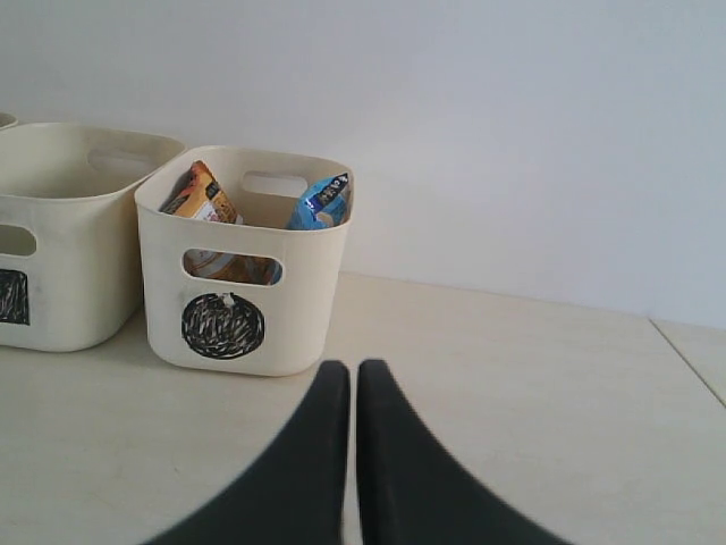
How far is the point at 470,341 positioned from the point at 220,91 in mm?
390

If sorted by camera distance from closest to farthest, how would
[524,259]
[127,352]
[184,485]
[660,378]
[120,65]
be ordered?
1. [184,485]
2. [127,352]
3. [660,378]
4. [120,65]
5. [524,259]

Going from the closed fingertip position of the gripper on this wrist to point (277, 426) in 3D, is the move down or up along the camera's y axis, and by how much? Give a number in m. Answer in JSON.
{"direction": "down", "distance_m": 0.105}

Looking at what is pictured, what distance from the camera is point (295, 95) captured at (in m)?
0.628

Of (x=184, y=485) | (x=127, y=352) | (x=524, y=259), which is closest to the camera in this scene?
(x=184, y=485)

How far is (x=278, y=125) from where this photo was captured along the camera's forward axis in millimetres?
643

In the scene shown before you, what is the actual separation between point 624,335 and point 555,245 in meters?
0.128

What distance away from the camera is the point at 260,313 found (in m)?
0.453

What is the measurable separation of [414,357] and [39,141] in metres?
0.467

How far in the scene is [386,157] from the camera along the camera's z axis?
64.9 centimetres

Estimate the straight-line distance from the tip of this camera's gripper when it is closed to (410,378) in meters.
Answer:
0.407

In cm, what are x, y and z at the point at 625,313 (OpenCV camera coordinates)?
(33.2, 8.2, 70.7)

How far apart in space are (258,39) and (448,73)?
209 millimetres

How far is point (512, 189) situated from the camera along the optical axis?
653 millimetres

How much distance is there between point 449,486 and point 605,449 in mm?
451

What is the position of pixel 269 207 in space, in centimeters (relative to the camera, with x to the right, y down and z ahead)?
(-10.8, -4.9, 66.2)

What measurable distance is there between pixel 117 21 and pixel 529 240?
0.527 metres

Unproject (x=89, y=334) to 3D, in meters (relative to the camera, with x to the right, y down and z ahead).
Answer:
(-0.233, 0.073, 0.484)

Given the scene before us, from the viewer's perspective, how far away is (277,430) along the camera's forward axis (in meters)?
0.429

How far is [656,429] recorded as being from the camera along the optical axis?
49.3 cm

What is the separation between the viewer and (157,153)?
0.646m

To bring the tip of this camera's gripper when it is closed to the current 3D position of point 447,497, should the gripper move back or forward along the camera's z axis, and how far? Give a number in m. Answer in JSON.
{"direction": "back", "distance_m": 0.051}

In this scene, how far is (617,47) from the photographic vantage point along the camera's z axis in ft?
1.915

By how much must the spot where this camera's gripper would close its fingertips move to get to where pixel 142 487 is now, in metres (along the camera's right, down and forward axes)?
(-0.140, 0.122, 0.244)

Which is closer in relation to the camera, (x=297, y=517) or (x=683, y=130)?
(x=297, y=517)

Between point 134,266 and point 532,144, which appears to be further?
point 532,144

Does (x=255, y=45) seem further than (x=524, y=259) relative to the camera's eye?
No
